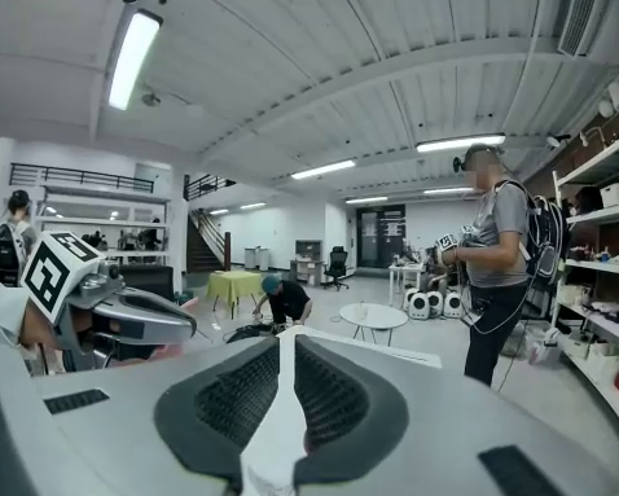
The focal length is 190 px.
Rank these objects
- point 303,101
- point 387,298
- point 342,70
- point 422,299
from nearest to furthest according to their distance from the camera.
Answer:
1. point 342,70
2. point 303,101
3. point 422,299
4. point 387,298

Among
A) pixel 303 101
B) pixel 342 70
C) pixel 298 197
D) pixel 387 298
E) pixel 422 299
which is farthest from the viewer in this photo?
pixel 298 197

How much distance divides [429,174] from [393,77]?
12.306 ft

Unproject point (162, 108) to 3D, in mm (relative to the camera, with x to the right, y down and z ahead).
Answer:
(-1967, -1935, 1855)

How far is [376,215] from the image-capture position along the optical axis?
240.81 inches

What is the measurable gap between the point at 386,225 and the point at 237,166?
466.4 cm

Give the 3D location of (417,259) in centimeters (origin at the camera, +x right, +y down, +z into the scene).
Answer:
(275.5, 31.2, 478.6)

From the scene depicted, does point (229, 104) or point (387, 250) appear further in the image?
point (387, 250)

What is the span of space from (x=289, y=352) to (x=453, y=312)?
360.7cm

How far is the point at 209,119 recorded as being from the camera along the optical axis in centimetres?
234.6

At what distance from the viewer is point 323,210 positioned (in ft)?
17.650

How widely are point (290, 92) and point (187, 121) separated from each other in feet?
5.448

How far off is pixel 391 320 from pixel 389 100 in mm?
2536

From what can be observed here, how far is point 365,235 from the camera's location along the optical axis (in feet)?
20.647

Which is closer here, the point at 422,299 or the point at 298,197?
the point at 422,299

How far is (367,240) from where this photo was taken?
247.07 inches

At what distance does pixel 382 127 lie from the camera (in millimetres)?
2739

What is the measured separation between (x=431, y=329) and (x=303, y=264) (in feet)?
12.492

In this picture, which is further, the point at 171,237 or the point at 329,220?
the point at 329,220

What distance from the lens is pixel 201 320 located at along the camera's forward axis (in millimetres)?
2846

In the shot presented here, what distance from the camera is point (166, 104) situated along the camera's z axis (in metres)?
1.804

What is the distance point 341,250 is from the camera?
5689 mm

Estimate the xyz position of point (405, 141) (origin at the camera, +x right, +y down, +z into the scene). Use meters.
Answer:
(1.762, -1.846, 3.100)
